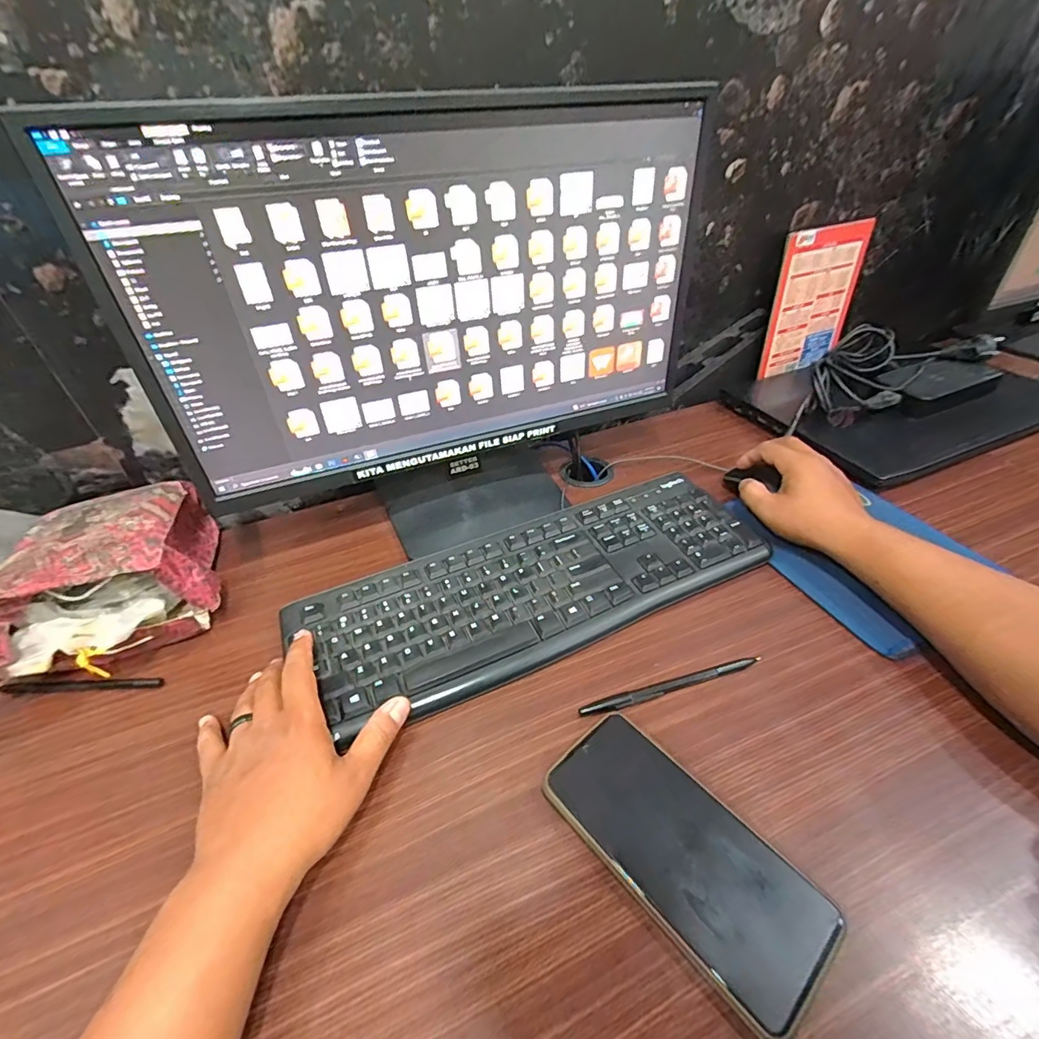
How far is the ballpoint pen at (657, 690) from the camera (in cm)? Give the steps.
Edge pixels: (577, 714), (755, 663)
Actual size across the view ≈ 14.4 cm
Size in pixels = √((755 − 577)² + (714 − 663)²) = 185 px
Focal length ≈ 500 px
Distance from the camera = focal length × actual size / size in pixels = 500 × 14.4 / 185 = 38.9 cm
